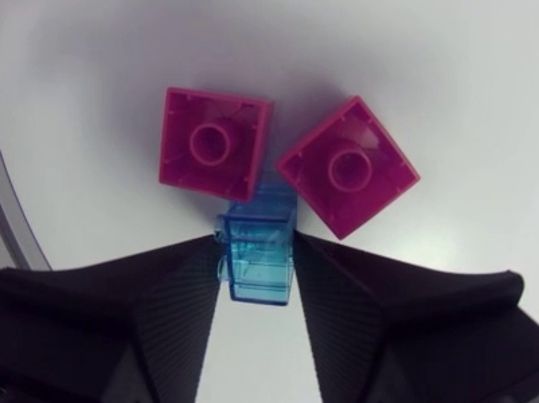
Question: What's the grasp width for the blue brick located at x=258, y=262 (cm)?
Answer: About 2.2 centimetres.

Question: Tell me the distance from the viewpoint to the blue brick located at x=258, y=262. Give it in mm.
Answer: About 89 millimetres.

